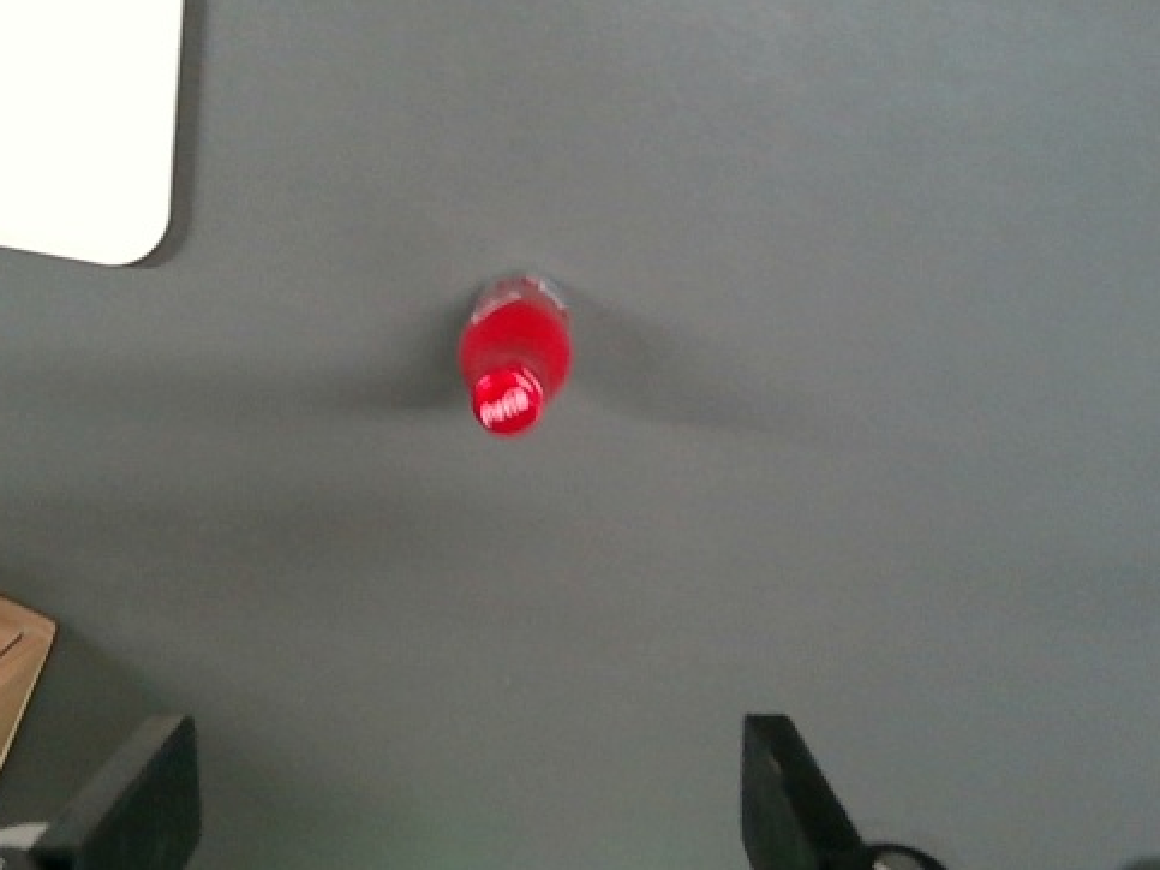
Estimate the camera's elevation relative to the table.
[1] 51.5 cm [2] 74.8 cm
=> 1
